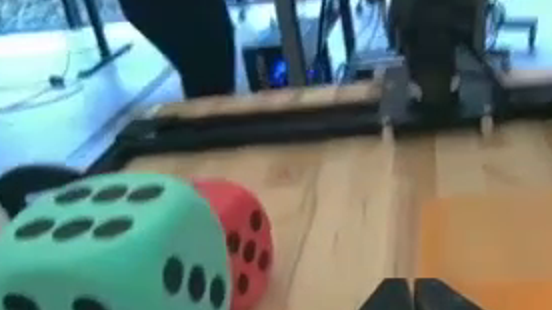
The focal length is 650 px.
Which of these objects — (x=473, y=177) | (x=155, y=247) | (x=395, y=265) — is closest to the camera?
(x=155, y=247)

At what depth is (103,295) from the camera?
25.8cm

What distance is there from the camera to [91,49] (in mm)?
4933

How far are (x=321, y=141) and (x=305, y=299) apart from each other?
292 mm

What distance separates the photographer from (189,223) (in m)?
0.293

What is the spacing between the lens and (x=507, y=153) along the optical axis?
619 millimetres

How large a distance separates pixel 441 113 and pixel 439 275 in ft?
0.895

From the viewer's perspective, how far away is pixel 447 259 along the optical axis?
0.448 meters

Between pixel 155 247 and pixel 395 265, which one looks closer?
pixel 155 247

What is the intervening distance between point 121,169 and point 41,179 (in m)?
0.096

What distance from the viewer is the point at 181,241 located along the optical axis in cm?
28.3

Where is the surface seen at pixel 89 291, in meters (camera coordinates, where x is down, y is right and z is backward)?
(0.053, -0.071, -0.259)

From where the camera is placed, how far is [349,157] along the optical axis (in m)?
0.680

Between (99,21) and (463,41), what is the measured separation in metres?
4.605

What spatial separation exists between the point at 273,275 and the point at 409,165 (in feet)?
0.663

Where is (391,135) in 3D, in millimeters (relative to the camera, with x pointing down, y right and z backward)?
(-22, 126, -697)

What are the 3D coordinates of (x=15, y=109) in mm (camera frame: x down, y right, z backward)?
(-273, -1559, -4156)

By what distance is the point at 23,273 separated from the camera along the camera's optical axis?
0.876 feet

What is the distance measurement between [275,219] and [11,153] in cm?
313.8

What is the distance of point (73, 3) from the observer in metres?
4.980

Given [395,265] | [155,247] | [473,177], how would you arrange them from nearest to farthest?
1. [155,247]
2. [395,265]
3. [473,177]

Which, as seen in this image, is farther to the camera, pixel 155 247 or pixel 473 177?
pixel 473 177
